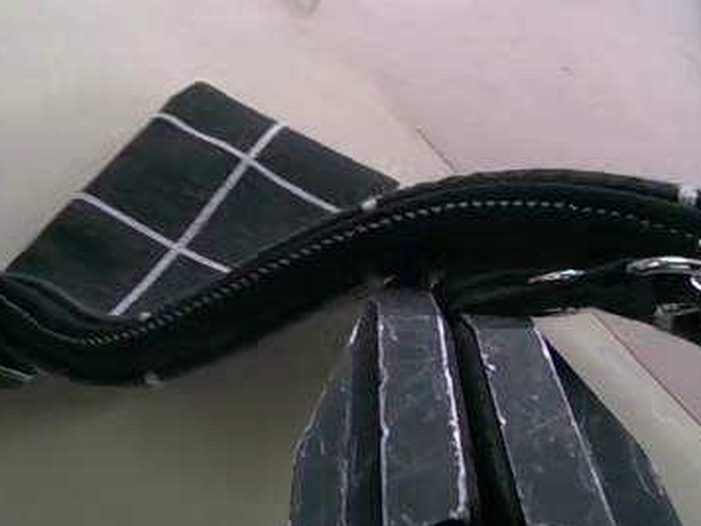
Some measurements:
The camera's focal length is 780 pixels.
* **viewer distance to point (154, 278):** 18.2 centimeters.
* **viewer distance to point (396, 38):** 26.3 centimeters.
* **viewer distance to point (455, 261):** 9.6 centimeters.
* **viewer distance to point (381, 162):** 22.5 centimeters.
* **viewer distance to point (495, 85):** 26.1 centimeters.
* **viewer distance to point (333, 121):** 23.1 centimeters.
